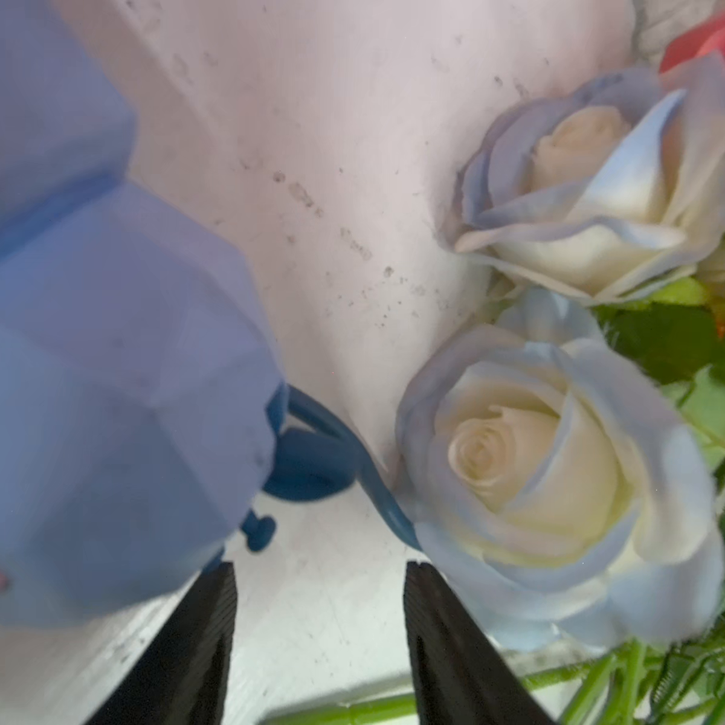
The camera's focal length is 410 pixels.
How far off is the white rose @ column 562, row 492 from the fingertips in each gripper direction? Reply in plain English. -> Move 56 mm right, 21 mm up and 6 mm forward.
